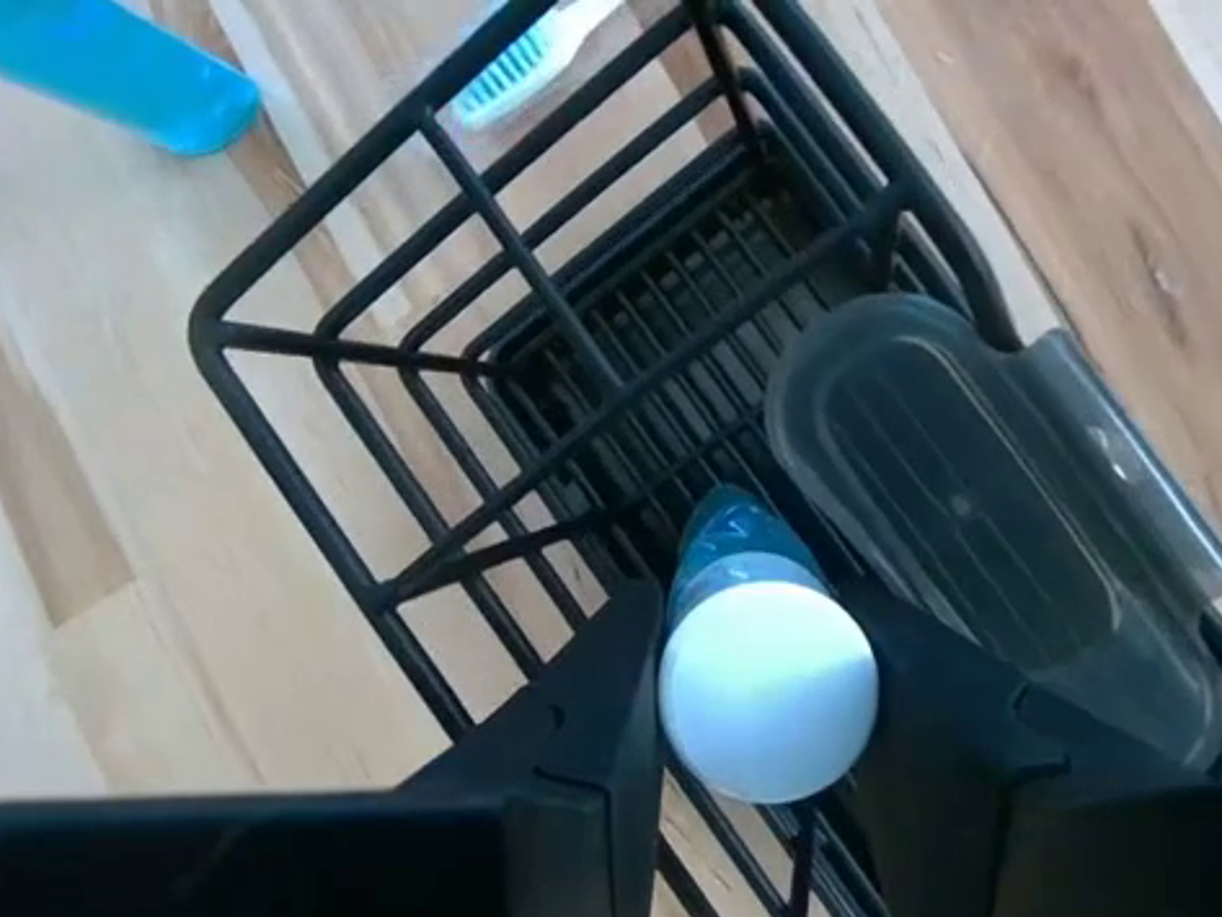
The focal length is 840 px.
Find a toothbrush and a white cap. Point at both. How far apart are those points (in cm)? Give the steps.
Toothbrush: pixel (536, 60), depth ≈ 15.8 cm
White cap: pixel (771, 662), depth ≈ 8.0 cm
Difference in the image plane ≈ 10.2 cm
Depth difference = 15.8 - 8.0 = 7.8 cm
Total distance = √(difference in the image plane² + depth difference²) = √(10.2² + 7.8²) = 12.8 cm
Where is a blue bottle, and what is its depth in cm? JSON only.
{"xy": [81, 50], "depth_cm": 15.9}
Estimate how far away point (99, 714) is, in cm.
18.9
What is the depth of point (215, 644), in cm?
18.3
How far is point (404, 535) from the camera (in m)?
0.17
